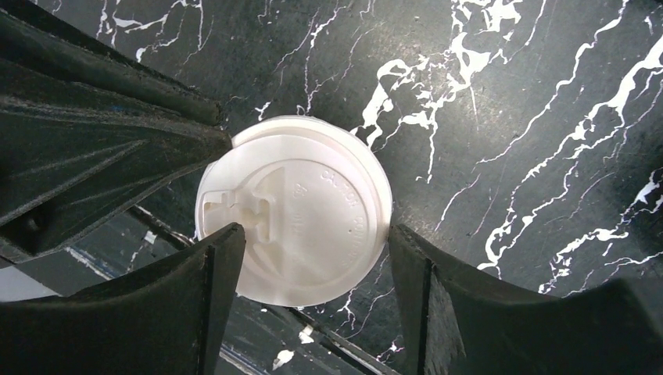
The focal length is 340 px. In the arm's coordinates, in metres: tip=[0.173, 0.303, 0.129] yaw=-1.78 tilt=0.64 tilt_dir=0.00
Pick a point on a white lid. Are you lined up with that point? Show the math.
White lid: pixel (301, 212)
Where the gripper would land if lowered vertically: (314, 231)
Offset right in the picture ≈ -0.004 m
Offset up in the picture ≈ 0.010 m
Picture right, in the arm's axes = (cos(yaw), sin(yaw)) = (cos(-1.78), sin(-1.78)) = (-0.208, -0.978)
Picture up, in the arm's axes = (-sin(yaw), cos(yaw)) = (0.978, -0.208)
Move = offset right × picture right + offset up × picture up = -0.004 × (-0.208, -0.978) + 0.010 × (0.978, -0.208) = (0.011, 0.002) m
Goal = tip + move = (0.173, 0.303) + (0.011, 0.002) = (0.184, 0.305) m
Distance to move = √(0.011² + 0.002²) = 0.011 m
Lined up (within 0.02 m)? 0.011 < 0.02, so yes
